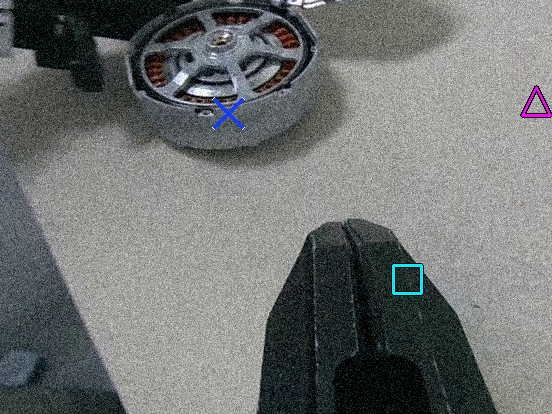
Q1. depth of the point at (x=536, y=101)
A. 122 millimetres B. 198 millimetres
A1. B. 198 millimetres

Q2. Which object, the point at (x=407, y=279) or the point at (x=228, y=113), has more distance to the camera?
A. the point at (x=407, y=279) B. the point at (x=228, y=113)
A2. B. the point at (x=228, y=113)

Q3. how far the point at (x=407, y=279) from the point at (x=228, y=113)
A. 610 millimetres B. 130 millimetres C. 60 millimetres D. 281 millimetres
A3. B. 130 millimetres

